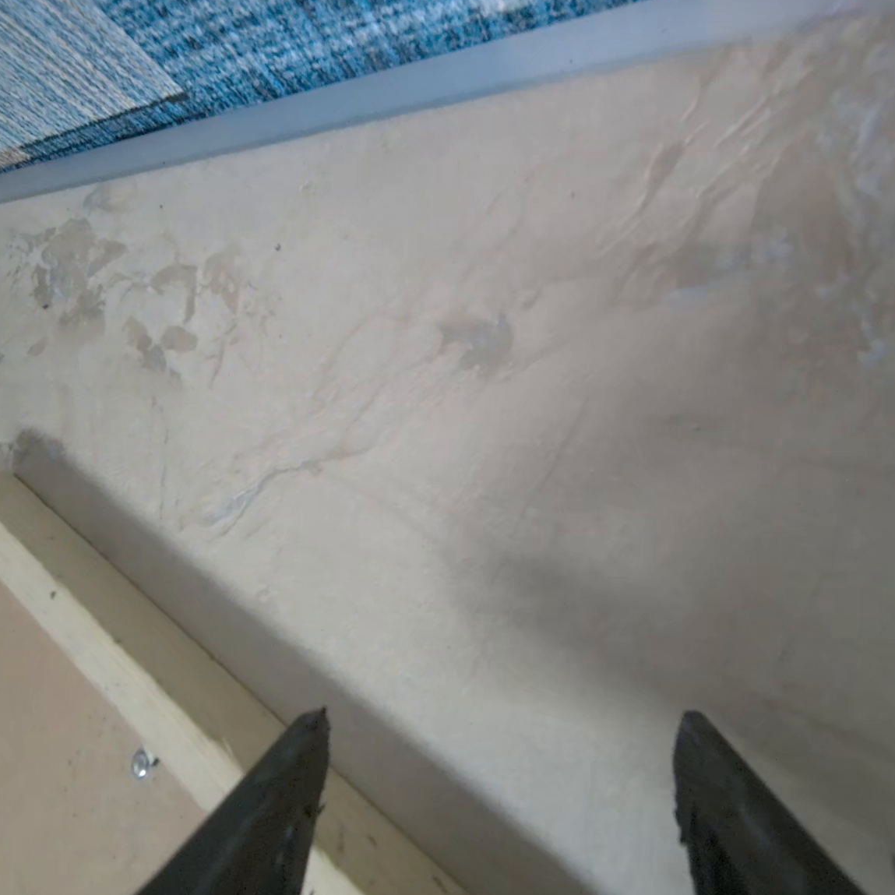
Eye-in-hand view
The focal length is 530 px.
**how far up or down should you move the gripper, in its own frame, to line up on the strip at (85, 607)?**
2 cm down

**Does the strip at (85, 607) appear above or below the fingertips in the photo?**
above

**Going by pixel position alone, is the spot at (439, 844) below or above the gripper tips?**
below

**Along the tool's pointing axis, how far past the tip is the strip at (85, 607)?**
approx. 6 cm

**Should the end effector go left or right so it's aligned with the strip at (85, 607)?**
left

